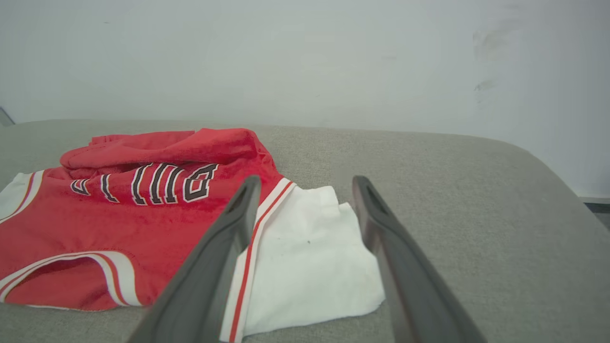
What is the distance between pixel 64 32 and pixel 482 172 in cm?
93.2

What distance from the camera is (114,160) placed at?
0.259m

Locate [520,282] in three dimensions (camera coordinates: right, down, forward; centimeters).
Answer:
(18.1, 9.5, 18.3)

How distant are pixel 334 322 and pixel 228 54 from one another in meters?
0.550

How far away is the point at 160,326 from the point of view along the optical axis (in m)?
0.050

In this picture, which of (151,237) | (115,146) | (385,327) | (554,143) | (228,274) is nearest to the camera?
(228,274)

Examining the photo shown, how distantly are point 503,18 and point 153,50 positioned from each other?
29.15 inches

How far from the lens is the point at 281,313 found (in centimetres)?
16.9

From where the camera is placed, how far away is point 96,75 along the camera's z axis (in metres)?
0.604

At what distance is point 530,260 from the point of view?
0.648ft

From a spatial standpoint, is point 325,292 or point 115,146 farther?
point 115,146

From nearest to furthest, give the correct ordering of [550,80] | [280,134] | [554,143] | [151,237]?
1. [151,237]
2. [280,134]
3. [550,80]
4. [554,143]

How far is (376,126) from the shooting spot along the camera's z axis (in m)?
0.581

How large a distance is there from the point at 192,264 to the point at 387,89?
0.548 metres

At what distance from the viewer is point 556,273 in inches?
7.34

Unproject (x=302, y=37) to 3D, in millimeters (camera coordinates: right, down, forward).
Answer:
(-1, -273, 481)

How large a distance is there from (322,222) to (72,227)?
0.813ft

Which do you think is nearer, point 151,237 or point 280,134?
point 151,237

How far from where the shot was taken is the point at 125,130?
416 millimetres

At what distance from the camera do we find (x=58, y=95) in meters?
0.665

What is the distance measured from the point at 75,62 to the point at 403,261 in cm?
88.3

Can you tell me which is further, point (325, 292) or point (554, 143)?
point (554, 143)

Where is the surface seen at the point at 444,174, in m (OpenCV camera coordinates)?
(0.177, 0.008, 0.288)
